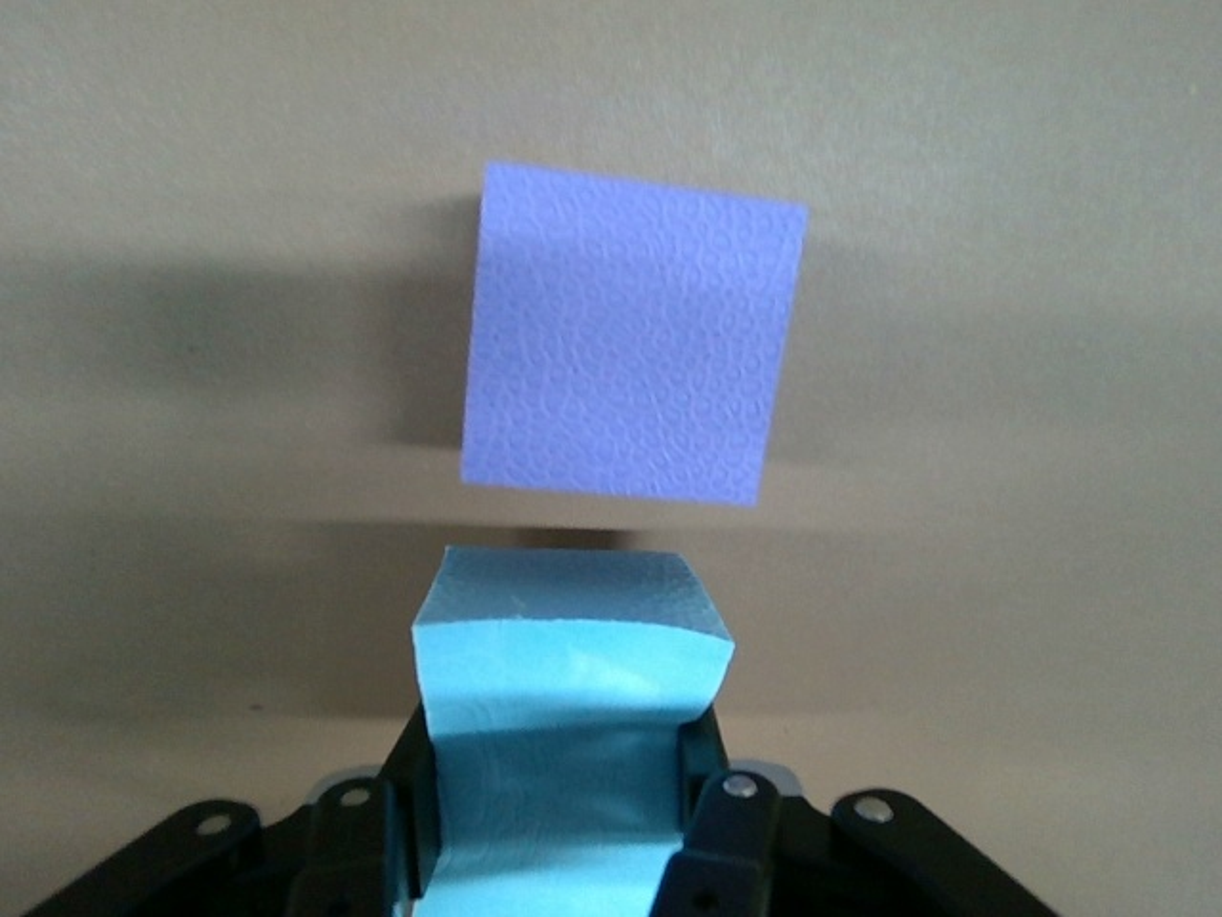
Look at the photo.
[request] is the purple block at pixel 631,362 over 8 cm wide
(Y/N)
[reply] N
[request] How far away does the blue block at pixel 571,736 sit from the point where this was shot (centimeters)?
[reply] 13.5 cm
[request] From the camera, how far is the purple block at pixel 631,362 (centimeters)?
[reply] 13.0 cm
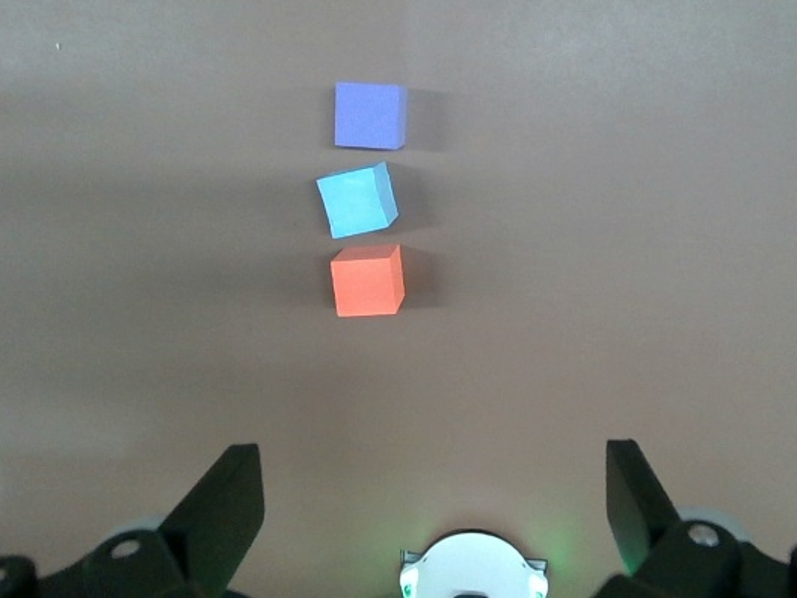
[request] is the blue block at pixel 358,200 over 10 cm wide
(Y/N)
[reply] N
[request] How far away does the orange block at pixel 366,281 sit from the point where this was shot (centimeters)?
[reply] 59.7 cm
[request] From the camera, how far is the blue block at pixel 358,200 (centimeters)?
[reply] 57.4 cm
